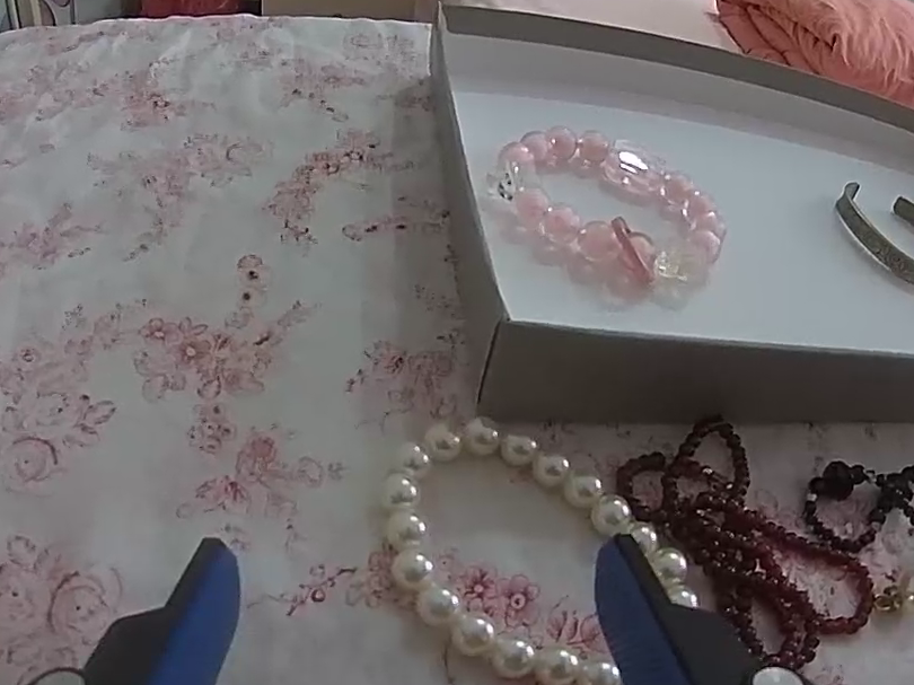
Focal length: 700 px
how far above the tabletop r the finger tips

0.019 m

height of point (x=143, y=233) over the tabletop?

0.000 m

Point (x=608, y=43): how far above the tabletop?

0.027 m

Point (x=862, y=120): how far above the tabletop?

0.019 m

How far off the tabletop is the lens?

0.141 m

